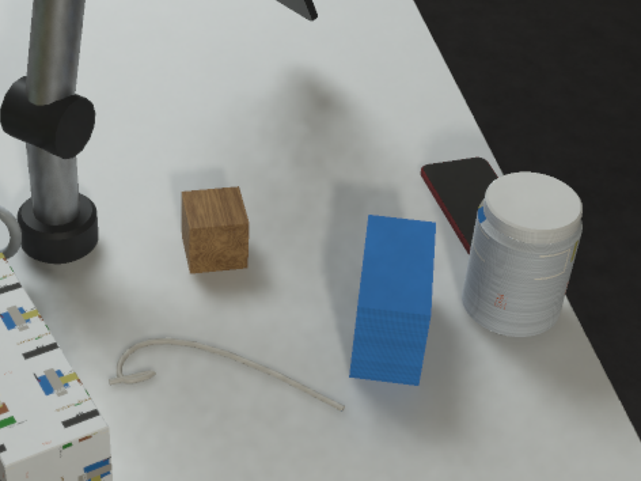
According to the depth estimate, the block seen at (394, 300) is 961mm from the camera.
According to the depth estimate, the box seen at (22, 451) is 675mm from the camera.
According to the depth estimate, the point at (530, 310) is 1025mm from the camera.
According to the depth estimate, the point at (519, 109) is 2753mm from the camera.
